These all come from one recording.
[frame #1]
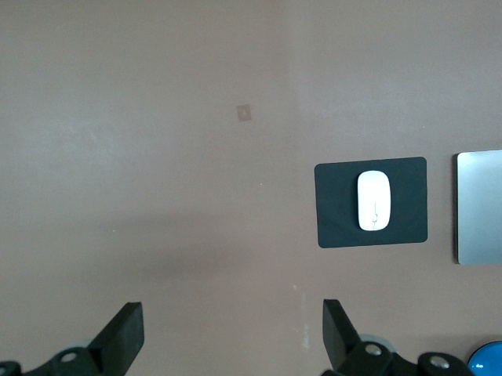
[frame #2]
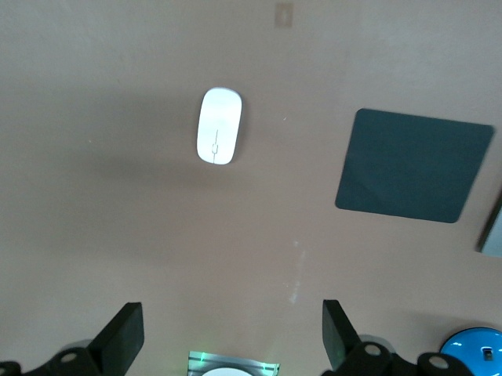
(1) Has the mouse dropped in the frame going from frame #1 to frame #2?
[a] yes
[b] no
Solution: [b]
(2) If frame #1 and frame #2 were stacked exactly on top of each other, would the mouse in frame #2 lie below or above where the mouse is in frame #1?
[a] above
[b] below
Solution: [a]
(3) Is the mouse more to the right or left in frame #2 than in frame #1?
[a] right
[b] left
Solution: [b]
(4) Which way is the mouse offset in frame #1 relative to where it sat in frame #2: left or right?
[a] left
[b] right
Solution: [b]
